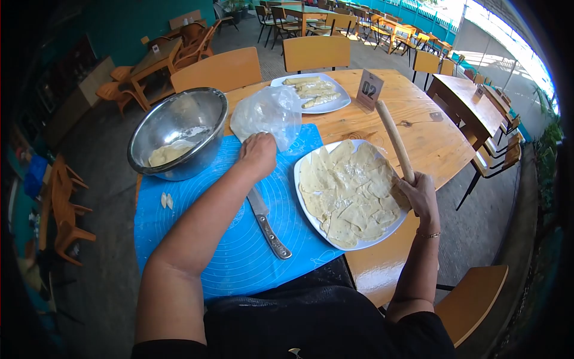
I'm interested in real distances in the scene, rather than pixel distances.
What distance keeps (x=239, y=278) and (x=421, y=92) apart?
3.217ft

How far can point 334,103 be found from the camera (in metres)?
0.516

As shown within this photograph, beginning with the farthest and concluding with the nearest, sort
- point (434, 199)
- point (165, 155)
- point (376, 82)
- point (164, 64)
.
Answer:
point (164, 64), point (376, 82), point (165, 155), point (434, 199)

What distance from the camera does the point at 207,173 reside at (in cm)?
39.6

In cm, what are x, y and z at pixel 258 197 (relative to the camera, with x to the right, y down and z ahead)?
(-6.0, 2.7, 36.4)

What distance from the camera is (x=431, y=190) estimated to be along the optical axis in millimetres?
286

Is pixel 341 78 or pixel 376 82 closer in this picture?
pixel 376 82

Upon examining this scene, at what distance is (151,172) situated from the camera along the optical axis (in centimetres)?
27.4

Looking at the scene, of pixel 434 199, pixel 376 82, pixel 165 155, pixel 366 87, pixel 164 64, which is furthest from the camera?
pixel 164 64

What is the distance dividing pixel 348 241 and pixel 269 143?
23.8 cm

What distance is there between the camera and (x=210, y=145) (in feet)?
1.161

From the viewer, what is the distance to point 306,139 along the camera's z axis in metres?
0.446

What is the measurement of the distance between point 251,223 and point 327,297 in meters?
0.197

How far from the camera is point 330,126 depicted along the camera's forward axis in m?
0.469

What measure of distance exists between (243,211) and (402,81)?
2.907 ft

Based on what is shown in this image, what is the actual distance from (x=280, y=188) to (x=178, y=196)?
238mm

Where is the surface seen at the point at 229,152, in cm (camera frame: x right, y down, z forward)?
(-14.3, -7.7, 43.1)

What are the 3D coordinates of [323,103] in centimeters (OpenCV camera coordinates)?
(10.5, -23.9, 50.7)

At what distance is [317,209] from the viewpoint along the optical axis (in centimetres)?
34.5

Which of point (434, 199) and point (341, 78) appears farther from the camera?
point (341, 78)

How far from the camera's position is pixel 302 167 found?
1.237 feet

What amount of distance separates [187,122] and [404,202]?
1.996 ft
